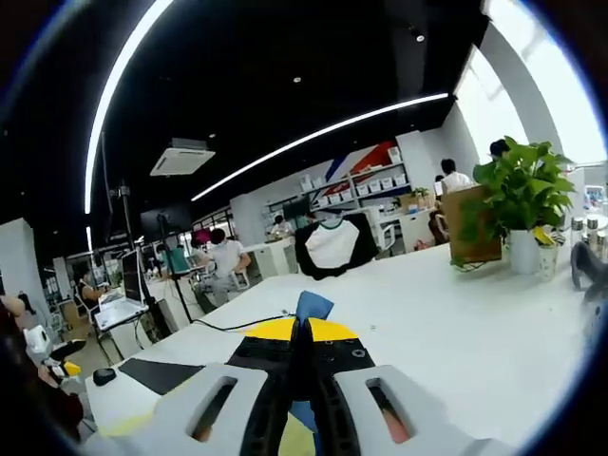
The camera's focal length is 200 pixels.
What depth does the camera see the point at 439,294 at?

The depth is 0.44 m.

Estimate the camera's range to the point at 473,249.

I'd say 0.49 m.

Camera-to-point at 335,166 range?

5.21 m.

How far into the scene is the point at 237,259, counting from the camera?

Around 2.48 m.

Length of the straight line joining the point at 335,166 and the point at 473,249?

5.03 m

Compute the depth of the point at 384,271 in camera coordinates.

Roughly 0.78 m.

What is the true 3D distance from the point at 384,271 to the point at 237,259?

They're about 2.09 m apart.

